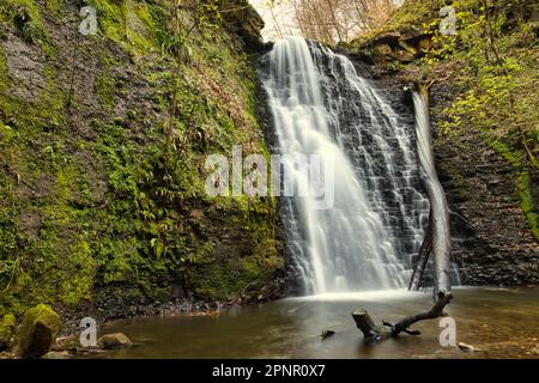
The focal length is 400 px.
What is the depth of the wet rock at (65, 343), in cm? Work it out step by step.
Edge pixels: (51, 347), (79, 345)
Actual size ≈ 30.6 cm
Apparent size = √((79 − 51)² + (347 − 345)²) = 28 px
Distance = focal length × actual size ÷ apparent size = 400 × 30.6 ÷ 28 = 437.1 cm
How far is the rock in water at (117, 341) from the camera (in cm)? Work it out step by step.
Edge pixels: (97, 344), (131, 340)
Actual size ≈ 36.7 cm
Apparent size = √((131 − 97)² + (344 − 340)²) = 34 px
Distance = focal length × actual size ÷ apparent size = 400 × 36.7 ÷ 34 = 431.8 cm
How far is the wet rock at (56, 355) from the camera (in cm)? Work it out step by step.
Edge pixels: (42, 355), (71, 355)
Actual size ≈ 26.7 cm
Apparent size = 71 − 42 = 29 px
Distance = focal length × actual size ÷ apparent size = 400 × 26.7 ÷ 29 = 368.3 cm
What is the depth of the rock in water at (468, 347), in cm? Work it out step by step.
Edge pixels: (457, 343), (480, 351)
Actual size ≈ 23.4 cm
Apparent size = √((480 − 457)² + (351 − 343)²) = 24 px
Distance = focal length × actual size ÷ apparent size = 400 × 23.4 ÷ 24 = 390.0 cm
